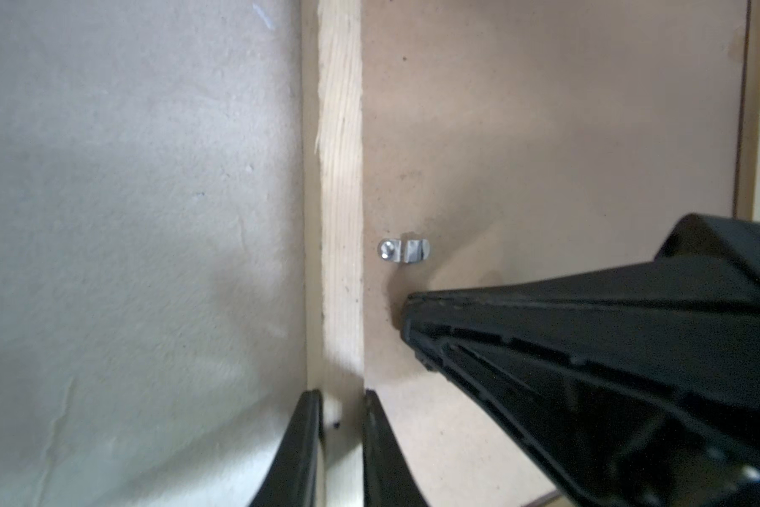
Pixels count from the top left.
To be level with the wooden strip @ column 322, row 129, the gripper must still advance 40 mm.
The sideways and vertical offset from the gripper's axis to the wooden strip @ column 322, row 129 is 5 mm to the left and 77 mm up.
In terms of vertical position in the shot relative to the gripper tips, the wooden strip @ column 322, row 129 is further up.
